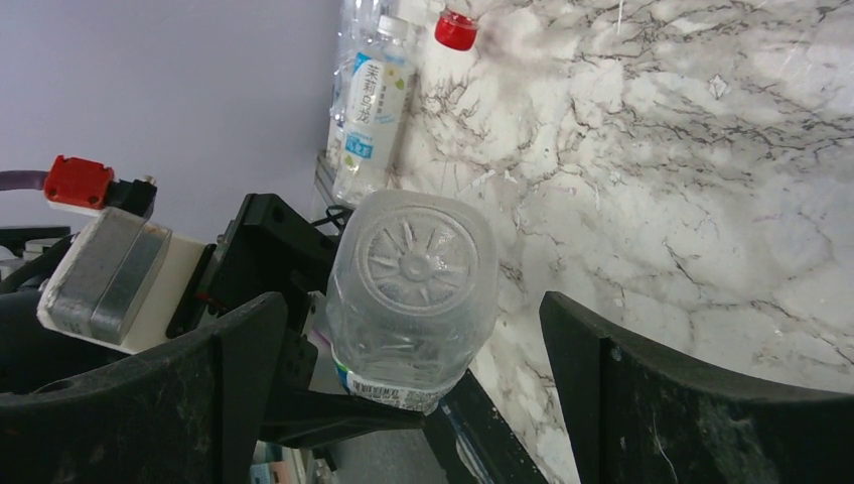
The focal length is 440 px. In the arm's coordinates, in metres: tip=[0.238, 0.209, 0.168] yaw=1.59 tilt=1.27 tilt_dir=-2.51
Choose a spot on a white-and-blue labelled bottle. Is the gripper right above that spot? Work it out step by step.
White-and-blue labelled bottle: at (372, 106)
Going straight down, the gripper lands at: (462, 295)
Error right in the picture ≈ -0.294 m
Error up in the picture ≈ 0.170 m
Picture right, in the arm's axes = (cos(yaw), sin(yaw)) = (cos(1.59), sin(1.59)) = (-0.019, 1.000)
Picture up, in the arm's axes = (-sin(yaw), cos(yaw)) = (-1.000, -0.019)
Move = error right × picture right + error up × picture up = -0.294 × (-0.019, 1.000) + 0.170 × (-1.000, -0.019) = (-0.164, -0.297) m
Goal = tip + move = (0.238, 0.209) + (-0.164, -0.297) = (0.074, -0.088) m
Distance to move = √((-0.164)² + (-0.297)²) = 0.339 m
Lined up (within 0.02 m)? 0.339 ≥ 0.02, so no
